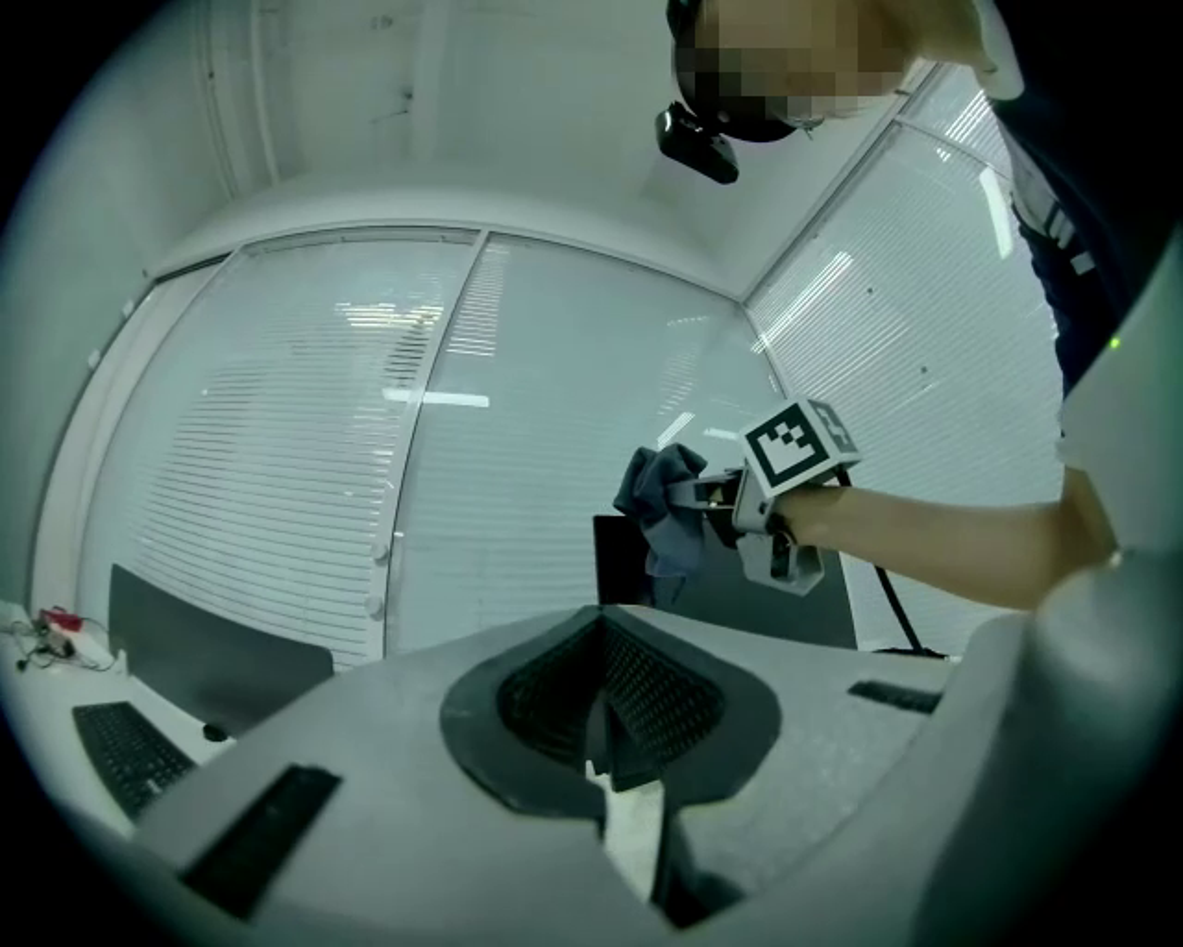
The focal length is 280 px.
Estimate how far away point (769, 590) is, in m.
0.43
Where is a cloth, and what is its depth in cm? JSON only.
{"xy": [671, 531], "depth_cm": 31.5}
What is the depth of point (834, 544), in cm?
17.8
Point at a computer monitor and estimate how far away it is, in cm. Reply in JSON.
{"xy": [721, 596], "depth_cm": 39.9}
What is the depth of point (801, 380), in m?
0.98
